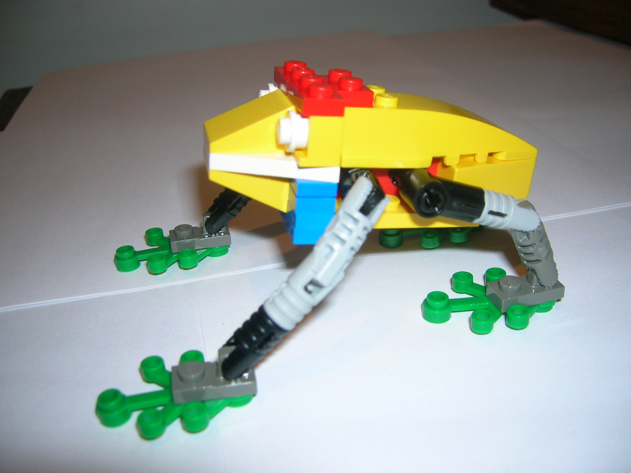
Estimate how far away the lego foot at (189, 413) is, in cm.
12.3
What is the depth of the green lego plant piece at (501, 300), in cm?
14.6
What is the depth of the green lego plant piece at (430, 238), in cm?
17.8
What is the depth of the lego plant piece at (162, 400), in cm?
12.3
